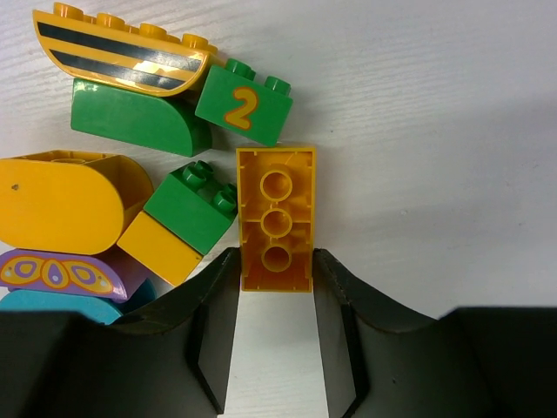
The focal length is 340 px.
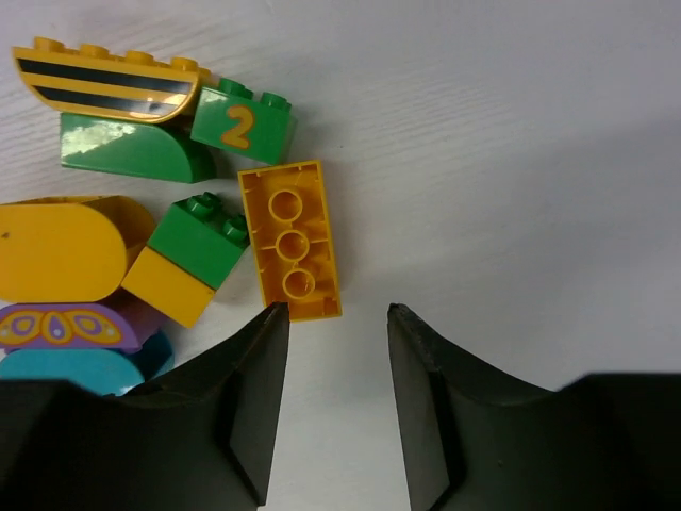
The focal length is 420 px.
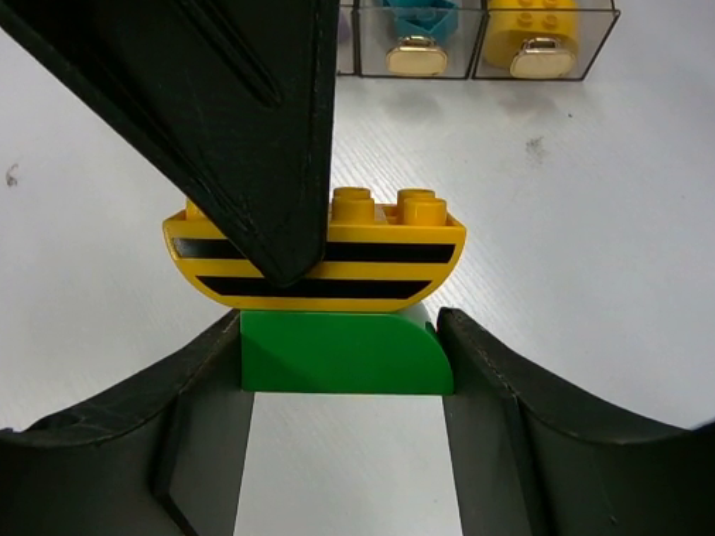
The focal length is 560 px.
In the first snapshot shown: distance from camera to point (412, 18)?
13.8 cm.

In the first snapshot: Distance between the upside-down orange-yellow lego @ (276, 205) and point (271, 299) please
6.0 cm.

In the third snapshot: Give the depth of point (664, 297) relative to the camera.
33.3 cm.

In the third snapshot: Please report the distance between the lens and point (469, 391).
10.9 cm.

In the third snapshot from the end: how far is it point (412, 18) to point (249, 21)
6.6 cm.

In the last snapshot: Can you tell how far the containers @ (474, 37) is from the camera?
34.9 cm.

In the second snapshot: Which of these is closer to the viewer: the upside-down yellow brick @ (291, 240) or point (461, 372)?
Point (461, 372).

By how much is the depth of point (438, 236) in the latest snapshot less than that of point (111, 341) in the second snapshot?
4.5 cm.

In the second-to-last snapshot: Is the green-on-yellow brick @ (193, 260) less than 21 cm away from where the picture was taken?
Yes.

